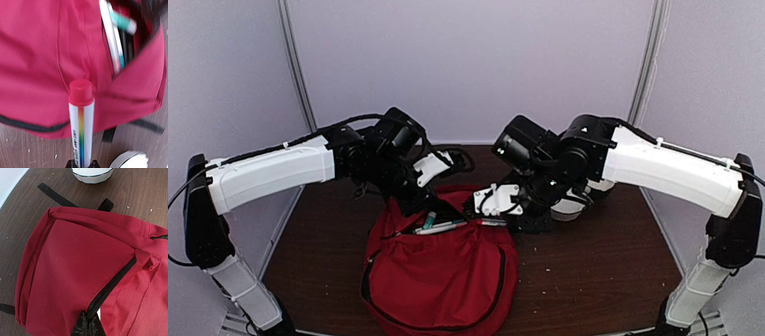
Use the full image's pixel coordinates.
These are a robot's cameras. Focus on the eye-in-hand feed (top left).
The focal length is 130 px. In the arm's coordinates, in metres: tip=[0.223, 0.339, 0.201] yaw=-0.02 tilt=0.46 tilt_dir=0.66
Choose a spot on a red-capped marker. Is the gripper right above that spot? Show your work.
Red-capped marker: pixel (82, 126)
Going straight down, the gripper lands at: (83, 165)
Offset right in the picture ~ -0.009 m
Offset up in the picture ~ 0.042 m
Picture right, in the arm's axes = (cos(yaw), sin(yaw)) = (cos(-0.02), sin(-0.02)) = (1.000, -0.020)
Picture up, in the arm's axes = (-sin(yaw), cos(yaw)) = (0.020, 1.000)
Move = offset right * picture right + offset up * picture up = -0.009 * (1.000, -0.020) + 0.042 * (0.020, 1.000) = (-0.008, 0.042) m
Target = tip + move = (0.223, 0.339) + (-0.008, 0.042) = (0.215, 0.381) m
Length of the move = sqrt((-0.008)**2 + 0.042**2) = 0.043 m
Lined up (within 0.02 m)? 0.043 >= 0.02, so no
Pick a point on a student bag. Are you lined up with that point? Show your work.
Student bag: pixel (20, 59)
Going straight down, the gripper lands at: (83, 165)
Offset right in the picture ~ -0.045 m
Offset up in the picture ~ 0.090 m
Picture right, in the arm's axes = (cos(yaw), sin(yaw)) = (cos(-0.02), sin(-0.02)) = (1.000, -0.020)
Picture up, in the arm's axes = (-sin(yaw), cos(yaw)) = (0.020, 1.000)
Move = offset right * picture right + offset up * picture up = -0.045 * (1.000, -0.020) + 0.090 * (0.020, 1.000) = (-0.043, 0.091) m
Target = tip + move = (0.223, 0.339) + (-0.043, 0.091) = (0.180, 0.430) m
Length of the move = sqrt((-0.043)**2 + 0.091**2) = 0.101 m
Lined up (within 0.02 m)? 0.101 >= 0.02, so no
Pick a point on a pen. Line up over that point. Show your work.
Pen: pixel (82, 118)
Going straight down, the gripper lands at: (83, 165)
Offset right in the picture ~ -0.009 m
Offset up in the picture ~ 0.047 m
Picture right, in the arm's axes = (cos(yaw), sin(yaw)) = (cos(-0.02), sin(-0.02)) = (1.000, -0.020)
Picture up, in the arm's axes = (-sin(yaw), cos(yaw)) = (0.020, 1.000)
Move = offset right * picture right + offset up * picture up = -0.009 * (1.000, -0.020) + 0.047 * (0.020, 1.000) = (-0.008, 0.047) m
Target = tip + move = (0.223, 0.339) + (-0.008, 0.047) = (0.215, 0.386) m
Length of the move = sqrt((-0.008)**2 + 0.047**2) = 0.048 m
Lined up already (within 0.02 m)? 0.048 >= 0.02, so no
